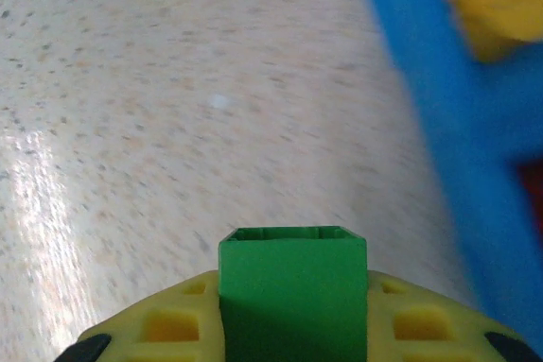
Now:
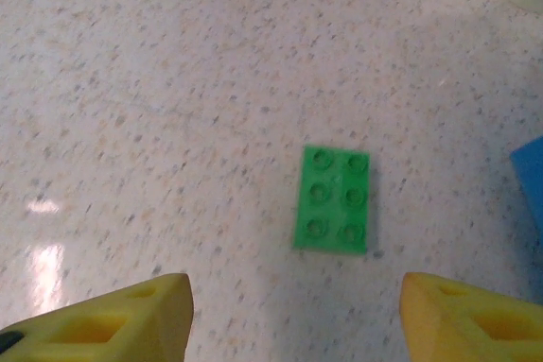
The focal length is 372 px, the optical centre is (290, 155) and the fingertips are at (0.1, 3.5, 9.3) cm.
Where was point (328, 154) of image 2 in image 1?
out of view
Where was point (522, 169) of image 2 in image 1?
out of view
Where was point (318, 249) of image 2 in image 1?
out of view
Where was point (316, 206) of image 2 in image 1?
out of view
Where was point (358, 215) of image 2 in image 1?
out of view
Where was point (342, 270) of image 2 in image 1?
[178, 1]
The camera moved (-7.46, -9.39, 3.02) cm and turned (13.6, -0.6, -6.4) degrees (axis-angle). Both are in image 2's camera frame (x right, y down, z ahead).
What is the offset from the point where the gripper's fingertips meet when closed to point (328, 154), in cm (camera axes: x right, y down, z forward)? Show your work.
Match in image 1: out of view, so can't triangulate
Estimated depth ≈ 17.5 cm
Right of the camera = (x - centre x) × depth / focal length = (328 - 290) × 17.5 / 372 = 1.8 cm
Down from the camera = (y - centre y) × depth / focal length = (154 - 155) × 17.5 / 372 = 0.0 cm
Offset = (right, down, depth) - fingertips = (1.8, 0.0, 17.5) - (0.1, 3.5, 9.3) = (1.7, -3.5, 8.2) cm
Is that point where the fingertips would close? no
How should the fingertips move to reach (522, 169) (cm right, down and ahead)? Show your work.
Match in image 1: out of view, so can't triangulate
Estimated depth ≈ 17.4 cm
Right of the camera ≈ 11.0 cm
Down from the camera ≈ 0.7 cm
Offset = (right, down, depth) - fingertips = (11.0, 0.7, 17.4) - (0.1, 3.5, 9.3) = (10.9, -2.8, 8.1) cm
Is that point where the fingertips would close? no
